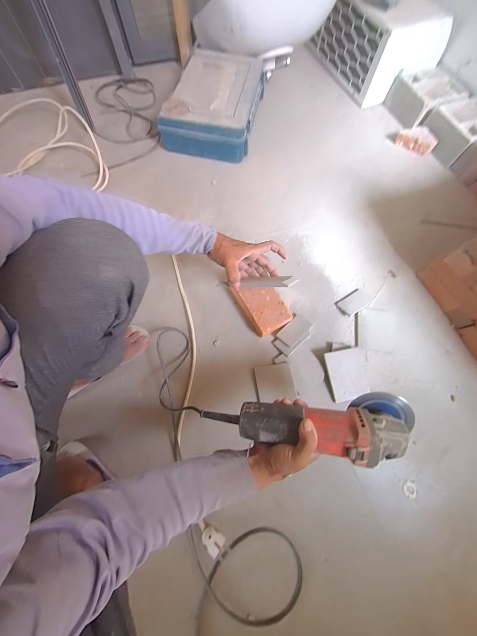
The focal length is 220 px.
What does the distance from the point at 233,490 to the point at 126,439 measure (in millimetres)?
342

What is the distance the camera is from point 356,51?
35.51 inches

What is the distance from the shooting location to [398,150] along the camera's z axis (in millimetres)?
883

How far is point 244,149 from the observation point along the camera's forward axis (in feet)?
2.617

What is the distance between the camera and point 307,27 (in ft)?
2.742

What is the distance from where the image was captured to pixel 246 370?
0.580 metres

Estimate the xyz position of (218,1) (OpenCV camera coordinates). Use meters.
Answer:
(-0.068, -1.046, 0.742)

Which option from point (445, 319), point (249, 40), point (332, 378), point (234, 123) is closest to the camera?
point (332, 378)

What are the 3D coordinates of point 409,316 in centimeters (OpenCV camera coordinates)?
(47.7, -0.4, 62.8)

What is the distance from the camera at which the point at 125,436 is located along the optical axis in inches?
21.09

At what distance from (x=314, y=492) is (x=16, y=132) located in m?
1.618

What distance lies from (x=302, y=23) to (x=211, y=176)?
66.0 cm

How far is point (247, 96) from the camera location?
2.579 feet

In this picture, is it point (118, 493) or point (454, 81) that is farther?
point (454, 81)

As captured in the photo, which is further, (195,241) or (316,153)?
(316,153)

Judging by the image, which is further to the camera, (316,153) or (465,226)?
(316,153)

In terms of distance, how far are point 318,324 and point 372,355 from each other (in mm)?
158

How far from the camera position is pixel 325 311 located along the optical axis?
644mm

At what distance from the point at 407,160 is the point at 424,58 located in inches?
15.79

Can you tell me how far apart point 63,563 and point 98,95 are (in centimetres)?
139.7

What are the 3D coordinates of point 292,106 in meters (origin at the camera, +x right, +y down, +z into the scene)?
(0.234, -0.918, 0.973)

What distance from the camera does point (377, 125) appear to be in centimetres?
92.4

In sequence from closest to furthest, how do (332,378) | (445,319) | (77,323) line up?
(77,323) < (332,378) < (445,319)
